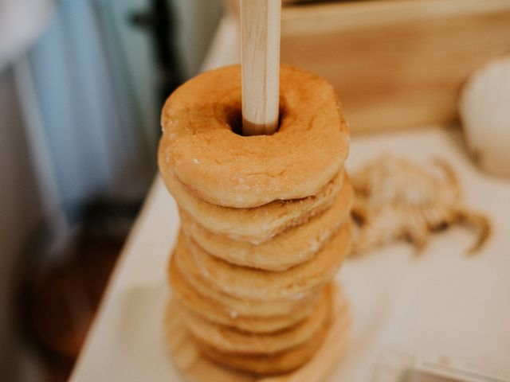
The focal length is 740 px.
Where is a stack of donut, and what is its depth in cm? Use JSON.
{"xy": [256, 219], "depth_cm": 35.3}
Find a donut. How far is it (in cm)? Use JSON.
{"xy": [253, 156], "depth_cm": 34.6}
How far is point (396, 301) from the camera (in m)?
0.482
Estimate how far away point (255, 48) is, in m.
0.336
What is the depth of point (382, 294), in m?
0.489
